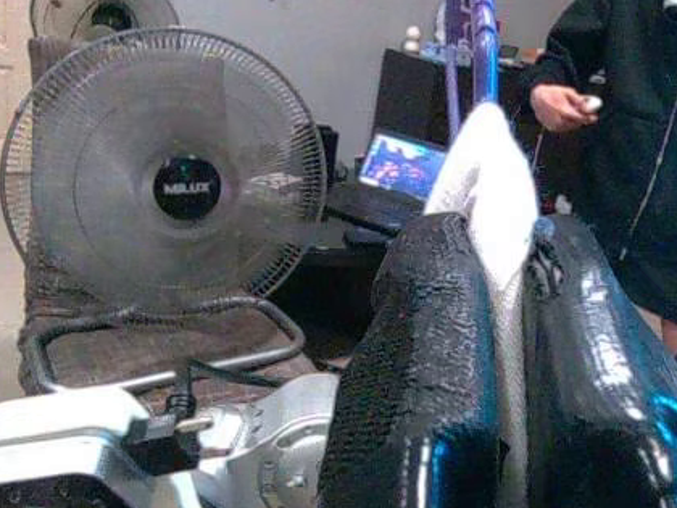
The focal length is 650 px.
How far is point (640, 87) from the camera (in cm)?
124.1
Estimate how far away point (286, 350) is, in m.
1.15
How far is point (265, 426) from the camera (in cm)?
32.0
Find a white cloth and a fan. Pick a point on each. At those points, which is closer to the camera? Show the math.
White cloth: at (484, 183), depth ≈ 8.7 cm
Fan: at (161, 174), depth ≈ 97.2 cm
Comparison: 8.7 < 97.2
Closer to the camera: white cloth
